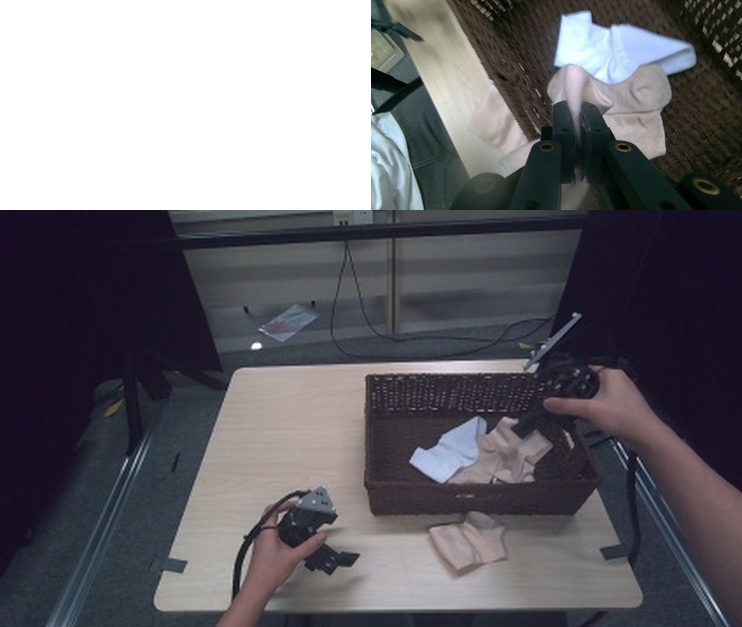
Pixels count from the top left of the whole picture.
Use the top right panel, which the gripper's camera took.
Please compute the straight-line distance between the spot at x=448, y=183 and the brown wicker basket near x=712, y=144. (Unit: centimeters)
Approx. 48.5 cm
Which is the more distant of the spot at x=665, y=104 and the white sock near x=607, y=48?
The white sock near x=607, y=48
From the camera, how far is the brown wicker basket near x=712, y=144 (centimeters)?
Approx. 24.6 cm
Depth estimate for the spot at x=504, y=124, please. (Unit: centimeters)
Approx. 31.2 cm
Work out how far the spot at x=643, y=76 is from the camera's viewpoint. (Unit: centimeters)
Approx. 24.6 cm
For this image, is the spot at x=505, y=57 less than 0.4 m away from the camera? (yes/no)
Yes
